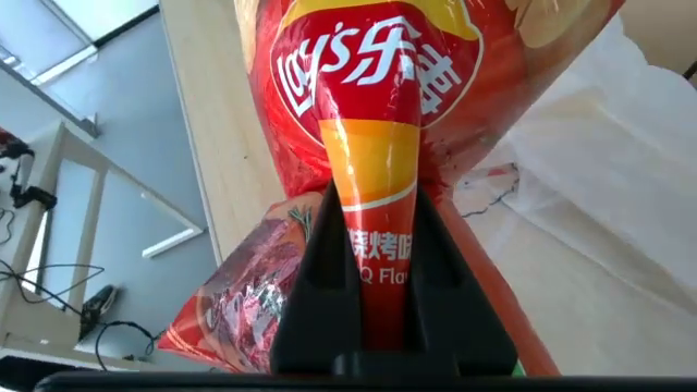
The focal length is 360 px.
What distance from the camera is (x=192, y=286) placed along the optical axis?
55.00 inches

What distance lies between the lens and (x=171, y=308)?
4.549 ft

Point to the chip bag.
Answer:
(370, 65)

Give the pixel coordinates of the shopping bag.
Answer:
[610, 142]

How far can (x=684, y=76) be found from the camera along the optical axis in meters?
0.268

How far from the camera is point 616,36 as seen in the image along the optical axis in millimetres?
307

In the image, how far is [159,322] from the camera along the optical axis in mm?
1380
